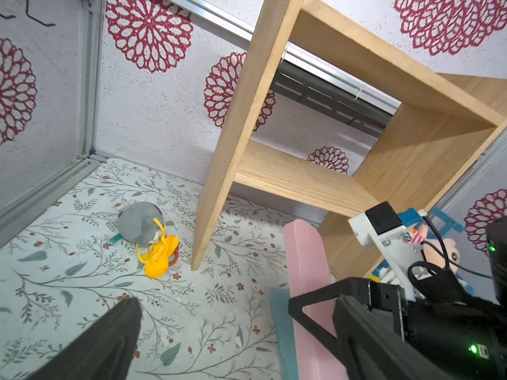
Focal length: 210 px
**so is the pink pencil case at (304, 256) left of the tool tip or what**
No.

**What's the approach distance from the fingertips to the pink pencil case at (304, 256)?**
5.2 inches or so.

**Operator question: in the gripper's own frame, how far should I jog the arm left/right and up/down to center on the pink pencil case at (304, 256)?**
It's 2.9 inches right and 3.9 inches down.

